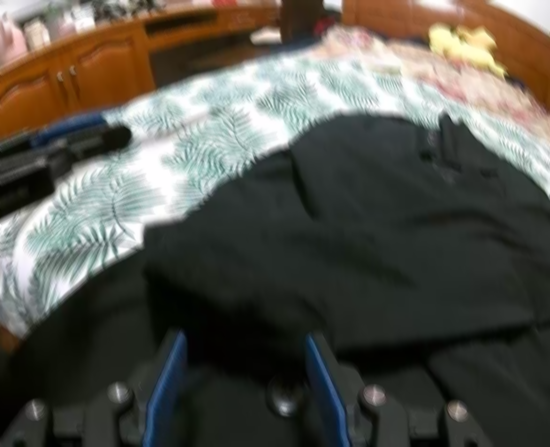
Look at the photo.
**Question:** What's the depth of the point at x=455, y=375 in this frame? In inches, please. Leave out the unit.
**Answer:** 5.5

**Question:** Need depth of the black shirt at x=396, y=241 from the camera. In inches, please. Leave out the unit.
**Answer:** 8.2

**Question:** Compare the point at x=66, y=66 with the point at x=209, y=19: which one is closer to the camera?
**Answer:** point at x=66, y=66

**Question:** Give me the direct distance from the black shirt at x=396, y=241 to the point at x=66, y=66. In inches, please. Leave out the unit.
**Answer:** 44.7

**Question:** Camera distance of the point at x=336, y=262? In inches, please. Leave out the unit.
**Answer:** 7.3

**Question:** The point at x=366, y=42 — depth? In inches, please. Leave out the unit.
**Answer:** 49.8

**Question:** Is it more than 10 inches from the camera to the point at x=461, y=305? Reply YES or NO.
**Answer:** NO

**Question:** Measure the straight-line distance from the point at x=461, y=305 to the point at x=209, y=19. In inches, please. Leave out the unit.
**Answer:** 65.0

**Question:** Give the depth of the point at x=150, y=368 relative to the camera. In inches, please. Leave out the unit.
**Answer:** 3.1

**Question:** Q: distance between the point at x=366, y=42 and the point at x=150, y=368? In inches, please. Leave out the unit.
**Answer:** 64.5

